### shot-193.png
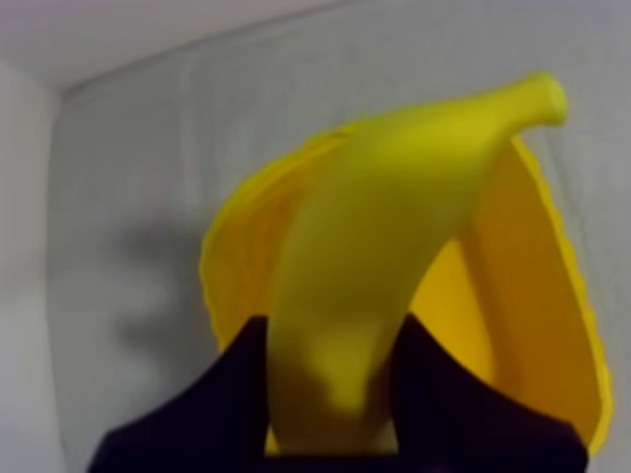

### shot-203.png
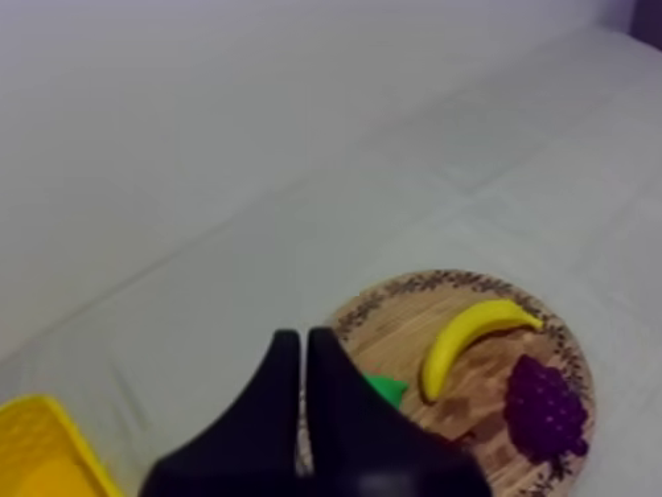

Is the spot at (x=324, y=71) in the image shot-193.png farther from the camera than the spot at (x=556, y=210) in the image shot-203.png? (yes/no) no
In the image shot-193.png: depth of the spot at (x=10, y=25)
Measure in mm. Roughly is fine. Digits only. 348
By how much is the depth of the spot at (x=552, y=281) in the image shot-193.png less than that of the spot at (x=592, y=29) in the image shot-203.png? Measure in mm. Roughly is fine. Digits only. 851
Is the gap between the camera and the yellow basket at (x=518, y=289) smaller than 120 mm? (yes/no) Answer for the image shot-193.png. no
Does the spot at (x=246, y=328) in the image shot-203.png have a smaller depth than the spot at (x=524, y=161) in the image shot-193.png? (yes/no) no
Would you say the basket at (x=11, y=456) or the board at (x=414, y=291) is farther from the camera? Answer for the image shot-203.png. board
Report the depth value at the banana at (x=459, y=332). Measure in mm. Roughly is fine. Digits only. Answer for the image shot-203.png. 533
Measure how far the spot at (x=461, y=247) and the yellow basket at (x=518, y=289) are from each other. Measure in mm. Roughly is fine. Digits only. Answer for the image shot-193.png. 63
